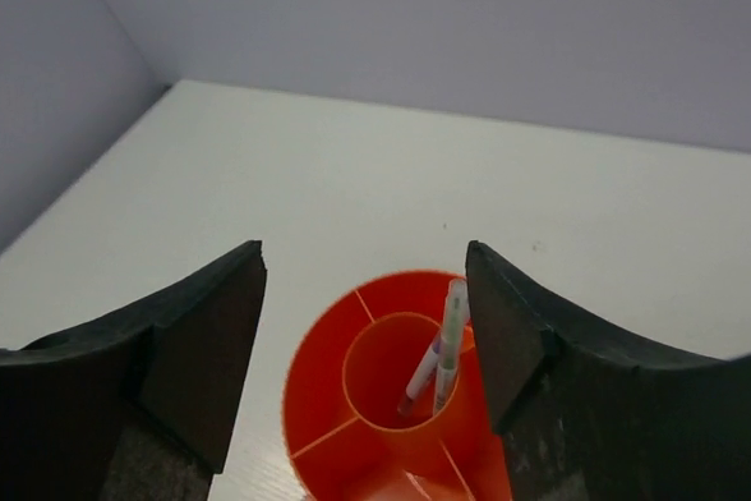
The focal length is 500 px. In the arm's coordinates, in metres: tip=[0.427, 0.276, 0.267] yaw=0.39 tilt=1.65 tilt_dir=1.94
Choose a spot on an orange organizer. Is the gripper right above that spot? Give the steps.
Orange organizer: pixel (353, 449)
Going straight down, the gripper lands at: (443, 424)
Error right in the picture ≈ -0.057 m
Error up in the picture ≈ 0.004 m
Picture right, in the arm's axes = (cos(yaw), sin(yaw)) = (cos(0.39), sin(0.39)) = (0.925, 0.380)
Picture up, in the arm's axes = (-sin(yaw), cos(yaw)) = (-0.380, 0.925)
Move = error right × picture right + error up × picture up = -0.057 × (0.925, 0.380) + 0.004 × (-0.380, 0.925) = (-0.054, -0.018) m
Goal = tip + move = (0.427, 0.276) + (-0.054, -0.018) = (0.373, 0.258) m
Length of the move = √((-0.054)² + (-0.018)²) = 0.057 m
Lined up (within 0.02 m)? 0.057 ≥ 0.02, so no
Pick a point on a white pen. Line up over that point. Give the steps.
White pen: pixel (424, 372)
Going straight down, the gripper lands at: (443, 424)
Error right in the picture ≈ -0.008 m
Error up in the picture ≈ 0.026 m
Picture right, in the arm's axes = (cos(yaw), sin(yaw)) = (cos(0.39), sin(0.39)) = (0.925, 0.380)
Picture up, in the arm's axes = (-sin(yaw), cos(yaw)) = (-0.380, 0.925)
Move = error right × picture right + error up × picture up = -0.008 × (0.925, 0.380) + 0.026 × (-0.380, 0.925) = (-0.017, 0.021) m
Goal = tip + move = (0.427, 0.276) + (-0.017, 0.021) = (0.410, 0.297) m
Length of the move = √((-0.017)² + 0.021²) = 0.027 m
Lined up to begin with (within 0.02 m)? 0.027 ≥ 0.02, so no
